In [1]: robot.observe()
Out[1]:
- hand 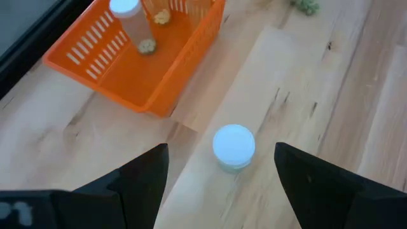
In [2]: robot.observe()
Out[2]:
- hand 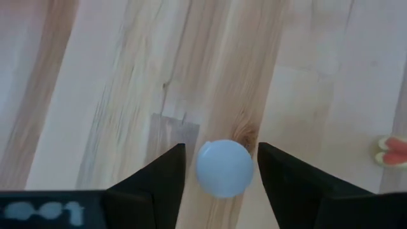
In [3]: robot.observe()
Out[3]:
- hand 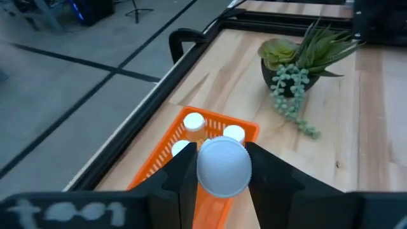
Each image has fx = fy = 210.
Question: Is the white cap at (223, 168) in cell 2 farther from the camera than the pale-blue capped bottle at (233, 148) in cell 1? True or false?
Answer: false

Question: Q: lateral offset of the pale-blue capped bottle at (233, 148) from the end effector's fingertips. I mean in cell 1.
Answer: 0.007 meters to the right

